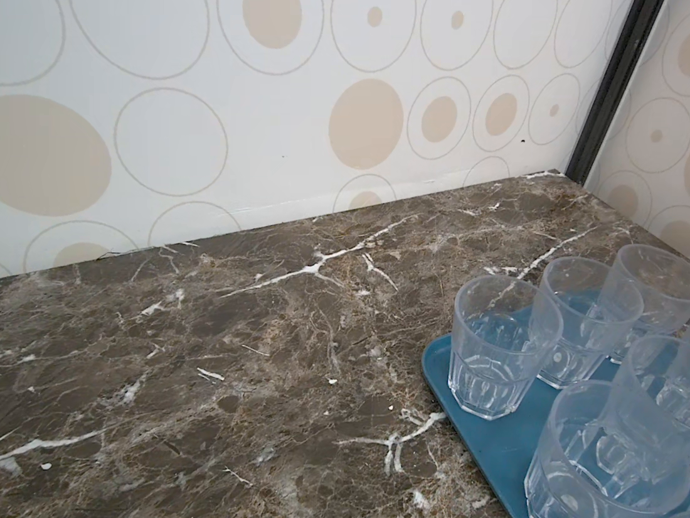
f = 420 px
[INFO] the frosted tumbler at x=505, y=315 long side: 11.0cm
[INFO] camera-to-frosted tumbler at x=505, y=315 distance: 37.4cm
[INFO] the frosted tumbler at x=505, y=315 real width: 7.5cm
